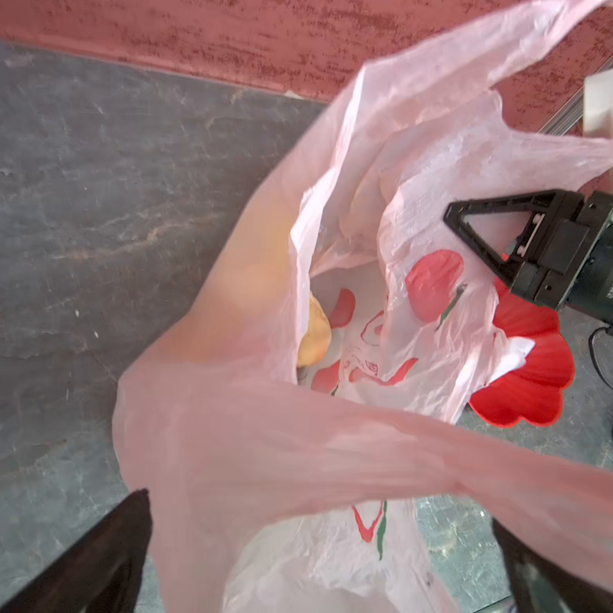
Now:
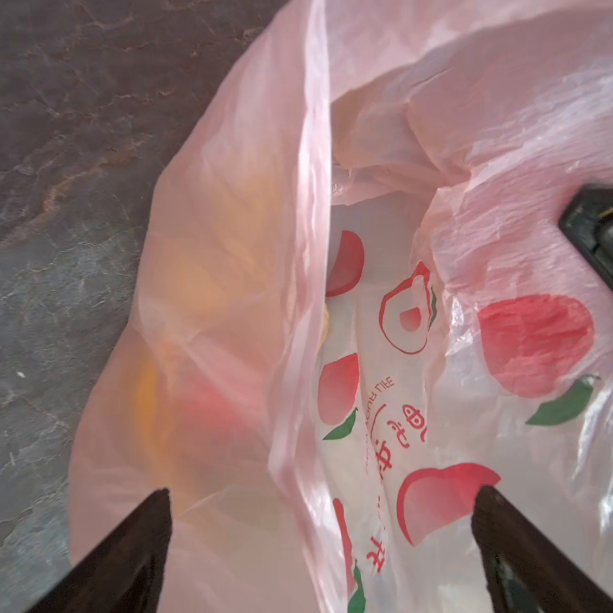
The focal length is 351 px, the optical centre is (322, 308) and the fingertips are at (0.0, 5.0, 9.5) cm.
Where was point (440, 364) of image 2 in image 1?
[387, 321]
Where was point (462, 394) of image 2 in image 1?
[399, 334]
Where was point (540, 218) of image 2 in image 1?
[434, 218]
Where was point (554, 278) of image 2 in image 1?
[444, 244]
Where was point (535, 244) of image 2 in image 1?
[434, 231]
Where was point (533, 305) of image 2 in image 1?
[435, 257]
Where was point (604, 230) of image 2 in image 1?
[461, 218]
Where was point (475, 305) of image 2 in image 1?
[404, 270]
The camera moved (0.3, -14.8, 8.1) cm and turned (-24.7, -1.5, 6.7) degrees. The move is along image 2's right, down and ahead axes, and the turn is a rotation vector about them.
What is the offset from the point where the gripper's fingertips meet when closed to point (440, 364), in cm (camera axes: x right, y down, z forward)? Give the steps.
Same point in image 1: (387, 321)
Lens distortion: small
With the camera's turn undone = (387, 321) rotated by (24.7, 1.5, -6.7) degrees = (394, 153)
Parallax in y = 153 - 364 = -211 px
Pixels from centre = 153 - 308 = -155 px
Depth = (focal length * move down - pixels from centre * move ahead) / parallax = (351 * (-14.8) - (-155) * 8.1) / (-211) = (-5194.8 - (-1255.5)) / (-211) = -3939.3 / (-211) = 18.7 cm
Right of the camera ≈ 6.3 cm
Down from the camera ≈ 2.8 cm
Offset = (right, down, depth) - fingertips = (6.3, 2.8, 18.7) - (0.0, 5.0, 9.5) = (6.3, -2.2, 9.2) cm
Between the fingers? no
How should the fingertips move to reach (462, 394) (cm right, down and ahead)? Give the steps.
Same point in image 1: (399, 334)
Lens distortion: small
With the camera's turn undone = (399, 334) rotated by (24.7, 1.5, -6.7) degrees = (408, 166)
Parallax in y = 166 - 394 = -228 px
Pixels from centre = 166 - 308 = -142 px
Depth = (focal length * move down - pixels from centre * move ahead) / parallax = (351 * (-14.8) - (-142) * 8.1) / (-228) = (-5194.8 - (-1150.2)) / (-228) = -4044.6 / (-228) = 17.7 cm
Right of the camera ≈ 7.1 cm
Down from the camera ≈ 4.1 cm
Offset = (right, down, depth) - fingertips = (7.1, 4.1, 17.7) - (0.0, 5.0, 9.5) = (7.1, -0.9, 8.2) cm
Between the fingers? no
